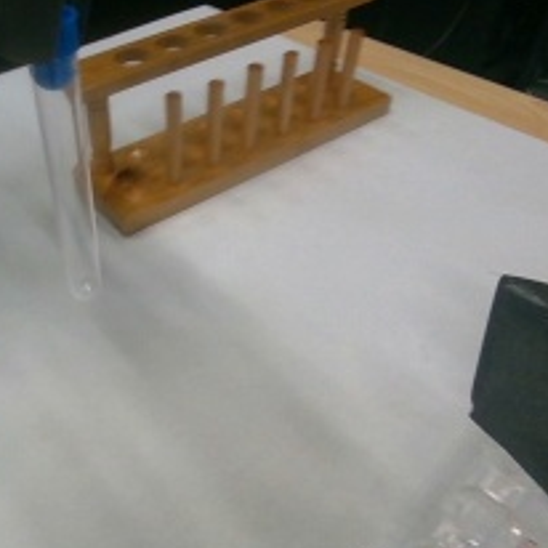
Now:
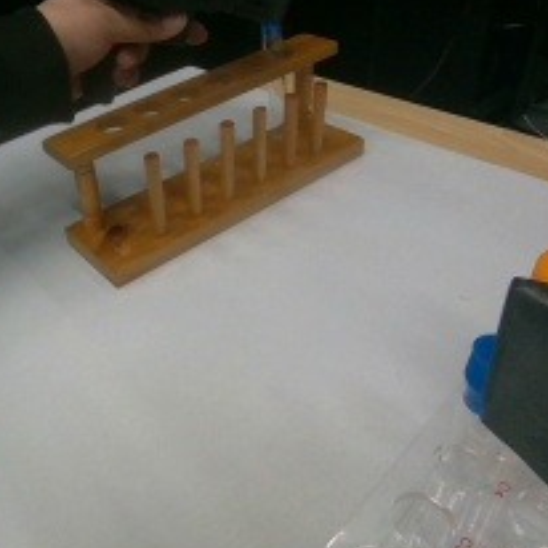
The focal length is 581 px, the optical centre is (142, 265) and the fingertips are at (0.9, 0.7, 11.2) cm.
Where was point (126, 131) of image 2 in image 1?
[146, 66]
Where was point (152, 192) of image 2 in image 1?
[170, 136]
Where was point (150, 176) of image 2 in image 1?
[169, 118]
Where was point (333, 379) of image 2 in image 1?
[357, 350]
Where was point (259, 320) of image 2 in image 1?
[278, 282]
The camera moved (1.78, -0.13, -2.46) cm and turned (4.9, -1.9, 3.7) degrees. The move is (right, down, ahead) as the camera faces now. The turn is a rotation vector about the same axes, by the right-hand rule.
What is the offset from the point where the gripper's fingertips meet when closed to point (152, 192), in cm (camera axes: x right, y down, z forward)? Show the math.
Match in image 1: (170, 136)
Lens distortion: small
Corrected for the turn = (170, 136) rotated by (-4.9, 1.9, -3.7) degrees = (182, 185)
Disparity in x = 182 - 152 = 30 px
Pixels from centre = 182 - 142 = 40 px
Depth = (focal length × move right - pixels from centre × move ahead) / disparity = (581 × 1.78 - 40 × (-2.46)) / 30 = (1034.18 - (-98.4)) / 30 = 1132.58 / 30 = 37.8 cm
Right of the camera = (x - centre x) × depth / focal length = (152 - 142) × 37.8 / 581 = 0.7 cm
Down from the camera = (y - centre y) × depth / focal length = (192 - 265) × 37.8 / 581 = -4.7 cm
Offset = (right, down, depth) - fingertips = (0.7, -4.7, 37.8) - (0.9, 0.7, 11.2) = (-0.2, -5.4, 26.6) cm
Between the fingers? no
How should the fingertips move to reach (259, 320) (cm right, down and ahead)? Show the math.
Match in image 1: (278, 282)
Lens distortion: small
Corrected for the turn = (278, 282) rotated by (-4.9, 1.9, -3.7) degrees = (302, 323)
Disparity in x = 302 - 259 = 43 px
Pixels from centre = 302 - 142 = 160 px
Depth = (focal length × move right - pixels from centre × move ahead) / disparity = (581 × 1.78 - 160 × (-2.46)) / 43 = (1034.18 - (-393.6)) / 43 = 1427.78 / 43 = 33.2 cm
Right of the camera = (x - centre x) × depth / focal length = (259 - 142) × 33.2 / 581 = 6.7 cm
Down from the camera = (y - centre y) × depth / focal length = (320 - 265) × 33.2 / 581 = 3.1 cm
Offset = (right, down, depth) - fingertips = (6.7, 3.1, 33.2) - (0.9, 0.7, 11.2) = (5.8, 2.4, 22.0) cm
Between the fingers? no
